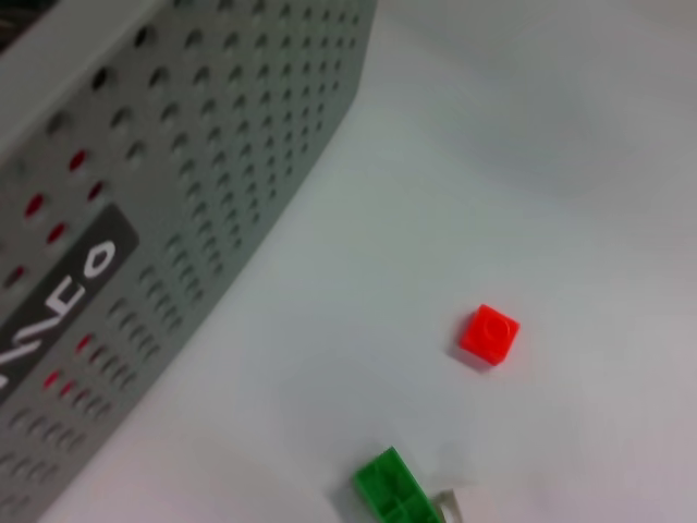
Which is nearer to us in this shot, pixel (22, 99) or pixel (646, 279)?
pixel (22, 99)
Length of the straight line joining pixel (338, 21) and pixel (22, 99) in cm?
~12 cm
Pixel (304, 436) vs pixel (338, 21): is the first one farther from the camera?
yep
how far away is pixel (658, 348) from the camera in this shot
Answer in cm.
~25 cm
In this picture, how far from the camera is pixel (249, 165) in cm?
~18 cm
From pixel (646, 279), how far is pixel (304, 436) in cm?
~14 cm
